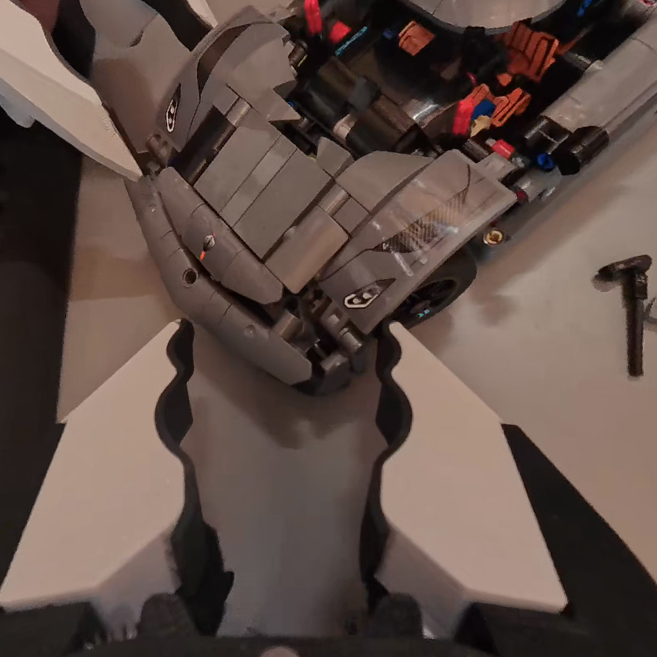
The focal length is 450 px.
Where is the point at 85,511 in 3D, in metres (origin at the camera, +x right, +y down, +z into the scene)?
(-0.039, 0.030, 0.066)

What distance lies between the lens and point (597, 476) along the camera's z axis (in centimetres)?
15.5

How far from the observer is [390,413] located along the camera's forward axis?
10.5 cm

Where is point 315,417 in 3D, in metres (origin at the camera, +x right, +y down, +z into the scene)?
(-0.006, 0.036, 0.172)

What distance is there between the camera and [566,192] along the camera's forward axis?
0.615 ft

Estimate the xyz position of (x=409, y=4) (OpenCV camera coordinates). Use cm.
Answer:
(2.2, -9.2, 14.1)

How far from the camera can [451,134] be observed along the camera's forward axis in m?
0.147

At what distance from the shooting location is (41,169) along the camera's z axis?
0.208m

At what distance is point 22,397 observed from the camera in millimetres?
175

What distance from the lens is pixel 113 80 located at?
0.787 ft

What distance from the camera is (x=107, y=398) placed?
0.091m

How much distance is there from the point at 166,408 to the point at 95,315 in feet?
0.430

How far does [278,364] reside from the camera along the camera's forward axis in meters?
0.145
